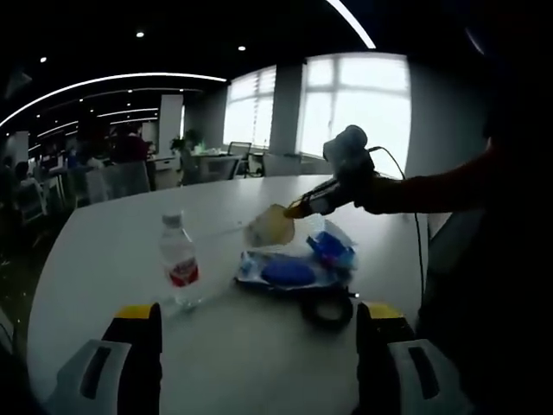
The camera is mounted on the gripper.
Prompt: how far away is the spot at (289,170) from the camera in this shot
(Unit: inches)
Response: From where the picture was taken, the spot at (289,170) is about 71.9 in away.

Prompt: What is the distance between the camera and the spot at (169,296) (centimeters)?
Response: The z-distance from the camera to the spot at (169,296) is 29.3 cm.

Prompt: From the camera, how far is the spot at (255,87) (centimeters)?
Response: The z-distance from the camera to the spot at (255,87) is 312.2 cm.

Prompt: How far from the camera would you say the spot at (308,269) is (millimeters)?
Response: The spot at (308,269) has a depth from the camera of 380 mm.

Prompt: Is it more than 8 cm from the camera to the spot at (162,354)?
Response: Yes

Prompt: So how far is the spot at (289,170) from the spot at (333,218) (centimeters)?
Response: A string stretched from the spot at (289,170) to the spot at (333,218) would measure 126.8 cm.

